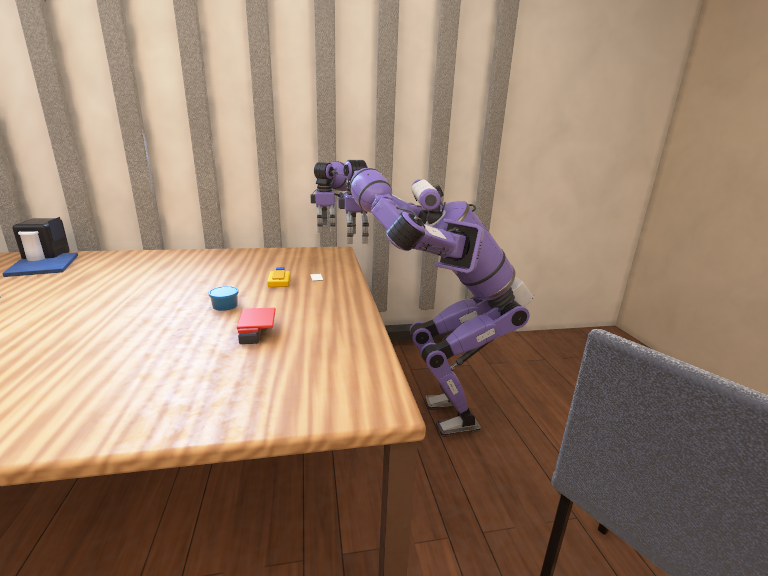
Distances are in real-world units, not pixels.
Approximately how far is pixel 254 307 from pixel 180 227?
1.146 m

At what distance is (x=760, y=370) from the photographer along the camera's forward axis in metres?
2.178

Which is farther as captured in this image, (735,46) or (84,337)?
(735,46)

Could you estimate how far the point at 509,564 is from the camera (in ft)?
4.594

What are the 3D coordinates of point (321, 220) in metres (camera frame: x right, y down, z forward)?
(-0.264, -0.285, 1.721)

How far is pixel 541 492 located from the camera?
1686mm

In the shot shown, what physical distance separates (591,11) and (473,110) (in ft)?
2.778

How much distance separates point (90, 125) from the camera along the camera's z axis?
2081 millimetres

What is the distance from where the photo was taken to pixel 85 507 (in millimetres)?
1549

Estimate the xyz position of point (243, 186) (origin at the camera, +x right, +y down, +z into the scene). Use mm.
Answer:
(-802, -579, 2322)

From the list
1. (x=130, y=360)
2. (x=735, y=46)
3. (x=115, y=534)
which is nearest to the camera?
(x=130, y=360)

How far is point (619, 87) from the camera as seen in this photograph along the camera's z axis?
251.3 cm

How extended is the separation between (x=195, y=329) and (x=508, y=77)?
6.887 ft

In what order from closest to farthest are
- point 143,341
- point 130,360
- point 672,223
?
point 130,360, point 143,341, point 672,223

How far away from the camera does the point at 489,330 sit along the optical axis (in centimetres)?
179.2

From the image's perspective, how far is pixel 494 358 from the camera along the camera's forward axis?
2.670 metres

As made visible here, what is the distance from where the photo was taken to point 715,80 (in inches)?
92.85

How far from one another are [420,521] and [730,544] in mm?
988

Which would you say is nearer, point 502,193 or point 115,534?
point 115,534

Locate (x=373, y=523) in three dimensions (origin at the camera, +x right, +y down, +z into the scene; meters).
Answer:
(-0.039, 0.884, 1.528)

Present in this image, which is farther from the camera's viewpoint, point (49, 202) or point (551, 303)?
point (551, 303)

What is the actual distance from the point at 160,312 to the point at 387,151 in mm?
1472

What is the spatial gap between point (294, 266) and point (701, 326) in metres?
2.462
